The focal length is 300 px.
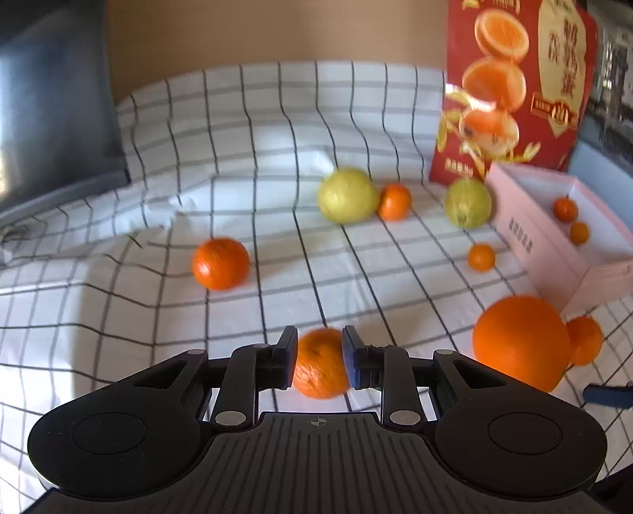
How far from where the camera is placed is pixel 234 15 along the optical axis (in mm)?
250

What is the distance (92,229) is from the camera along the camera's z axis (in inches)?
11.58

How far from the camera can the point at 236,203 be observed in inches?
12.14

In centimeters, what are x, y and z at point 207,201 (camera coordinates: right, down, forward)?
(-11.8, -6.5, 30.3)

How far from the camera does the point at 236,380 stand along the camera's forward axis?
0.253ft

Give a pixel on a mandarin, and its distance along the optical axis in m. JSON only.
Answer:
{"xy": [320, 363], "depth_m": 0.165}

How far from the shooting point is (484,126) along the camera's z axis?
306 millimetres

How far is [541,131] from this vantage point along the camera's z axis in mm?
287

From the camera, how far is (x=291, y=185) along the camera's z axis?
318 mm

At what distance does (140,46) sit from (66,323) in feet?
1.049

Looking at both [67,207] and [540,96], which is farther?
[67,207]

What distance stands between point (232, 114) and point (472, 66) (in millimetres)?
299

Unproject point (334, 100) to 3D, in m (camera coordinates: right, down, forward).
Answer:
(0.024, -0.210, 0.348)

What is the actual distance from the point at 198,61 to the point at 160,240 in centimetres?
22.2

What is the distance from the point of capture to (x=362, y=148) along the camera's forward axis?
0.344 meters

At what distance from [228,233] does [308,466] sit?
28.6cm

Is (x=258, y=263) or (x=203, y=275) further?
(x=258, y=263)

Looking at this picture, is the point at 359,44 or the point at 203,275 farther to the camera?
the point at 359,44

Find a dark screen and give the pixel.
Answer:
(55,118)
